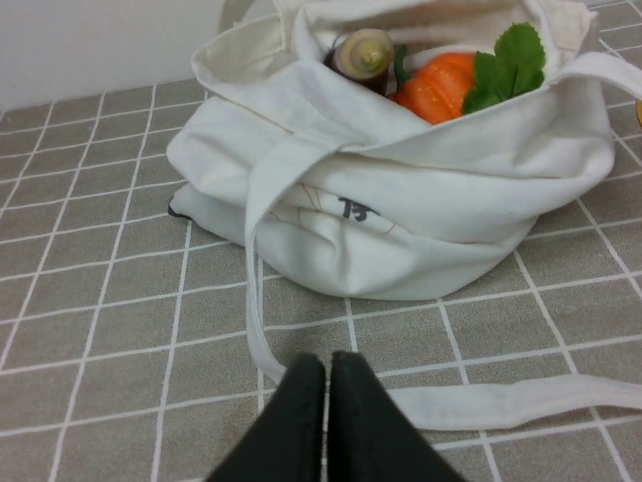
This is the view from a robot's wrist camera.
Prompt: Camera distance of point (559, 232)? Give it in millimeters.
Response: 334 mm.

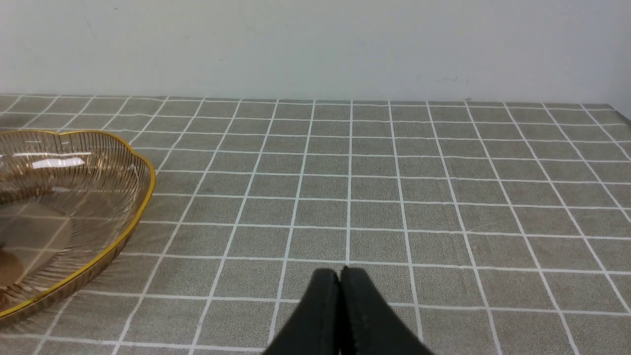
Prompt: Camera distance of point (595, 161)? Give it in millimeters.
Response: 441 mm.

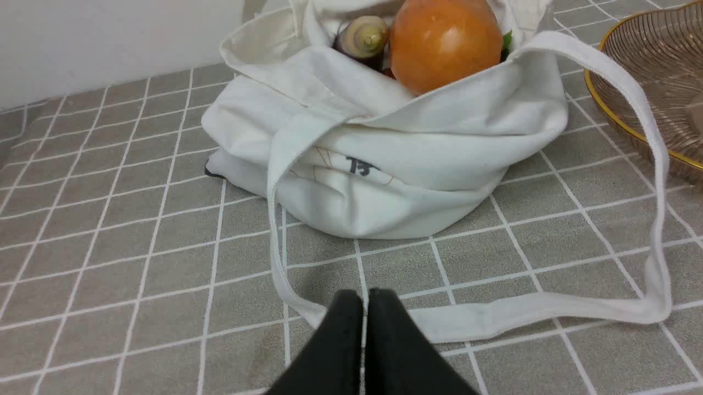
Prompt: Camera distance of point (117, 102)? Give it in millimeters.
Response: 503 mm.

